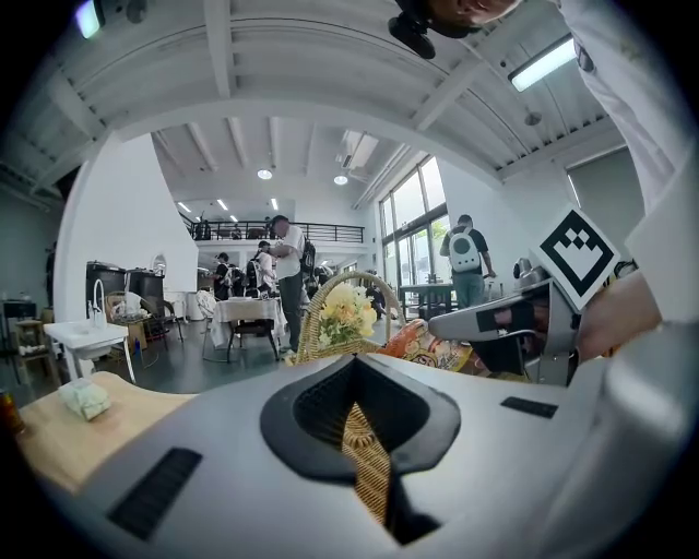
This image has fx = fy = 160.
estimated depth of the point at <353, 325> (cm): 34.4
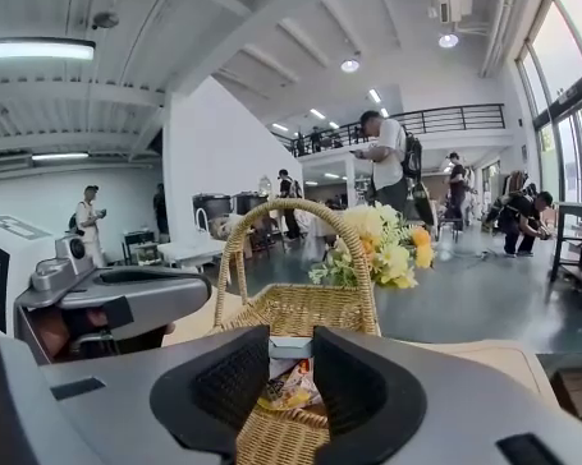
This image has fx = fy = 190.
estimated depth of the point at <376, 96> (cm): 510.1
